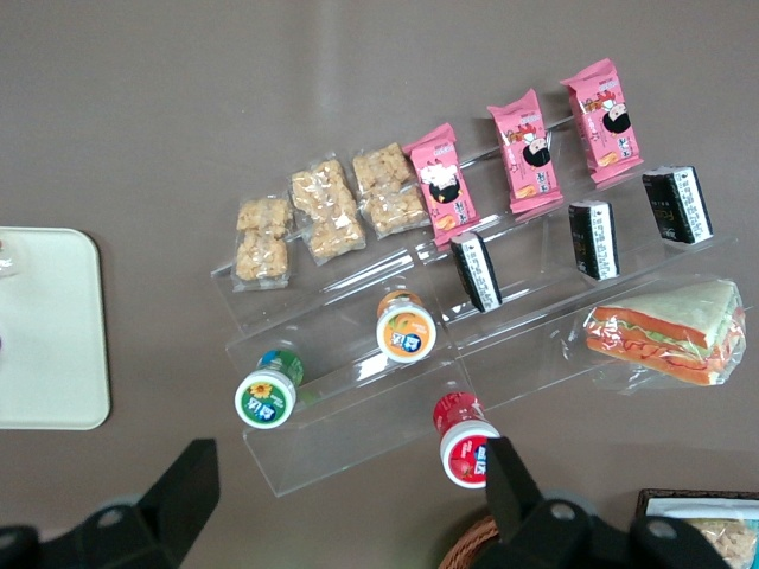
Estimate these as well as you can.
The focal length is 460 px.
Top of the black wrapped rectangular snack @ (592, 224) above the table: 143 millimetres
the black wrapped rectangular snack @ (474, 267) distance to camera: 439 millimetres
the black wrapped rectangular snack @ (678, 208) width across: 49 millimetres
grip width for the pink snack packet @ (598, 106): 53 millimetres
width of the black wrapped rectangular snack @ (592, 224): 42 millimetres
